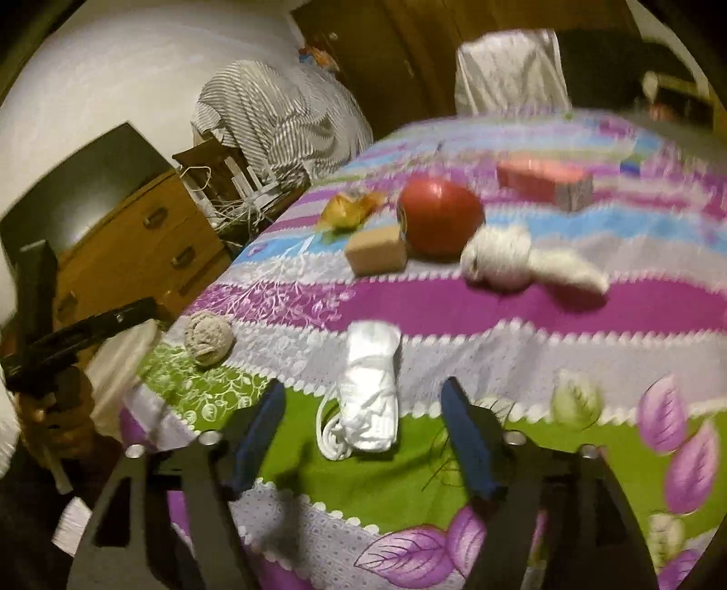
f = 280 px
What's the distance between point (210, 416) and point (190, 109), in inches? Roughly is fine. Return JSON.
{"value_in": 70}
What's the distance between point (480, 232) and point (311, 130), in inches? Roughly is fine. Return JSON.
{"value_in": 59}
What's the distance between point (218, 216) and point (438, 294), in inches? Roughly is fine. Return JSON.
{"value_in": 50}
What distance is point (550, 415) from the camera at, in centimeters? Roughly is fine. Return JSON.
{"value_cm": 10}
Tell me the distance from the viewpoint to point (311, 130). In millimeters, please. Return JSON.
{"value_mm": 1280}
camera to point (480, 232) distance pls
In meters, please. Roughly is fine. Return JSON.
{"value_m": 0.17}
